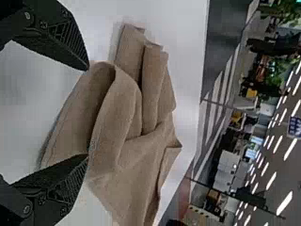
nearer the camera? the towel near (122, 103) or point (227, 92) The towel near (122, 103)
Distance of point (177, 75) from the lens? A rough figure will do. 499 millimeters
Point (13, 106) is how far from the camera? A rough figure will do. 193 millimeters
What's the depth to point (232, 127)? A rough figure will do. 8610 millimeters
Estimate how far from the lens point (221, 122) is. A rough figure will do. 7247 millimeters
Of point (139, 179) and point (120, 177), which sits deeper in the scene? Point (139, 179)
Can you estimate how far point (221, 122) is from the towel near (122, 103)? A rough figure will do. 7460 millimeters
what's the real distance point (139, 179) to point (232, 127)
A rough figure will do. 8905 millimeters
